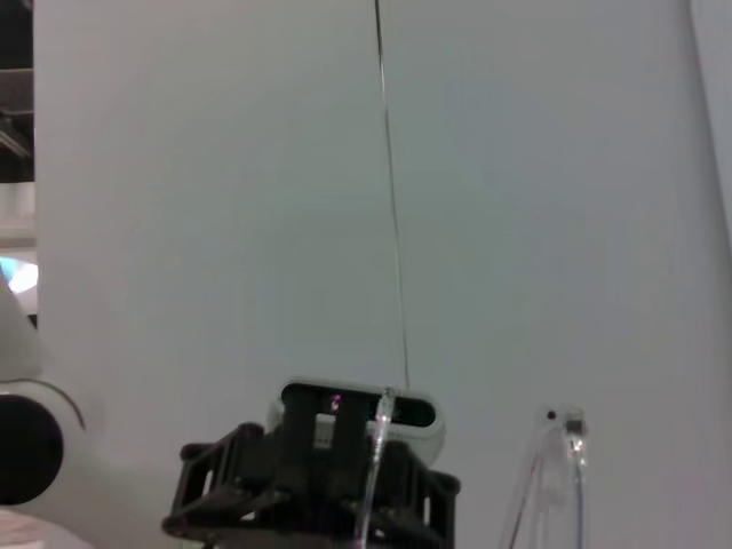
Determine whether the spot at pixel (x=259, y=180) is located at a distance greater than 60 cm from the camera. Yes.
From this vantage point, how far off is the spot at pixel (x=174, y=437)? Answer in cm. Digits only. 72.7
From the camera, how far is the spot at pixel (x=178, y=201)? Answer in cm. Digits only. 74.8
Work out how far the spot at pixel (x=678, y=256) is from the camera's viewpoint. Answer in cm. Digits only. 77.1
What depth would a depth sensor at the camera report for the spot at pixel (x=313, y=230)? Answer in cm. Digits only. 75.4
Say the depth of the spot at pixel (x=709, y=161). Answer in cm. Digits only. 76.9
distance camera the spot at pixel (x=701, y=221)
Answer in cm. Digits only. 77.2
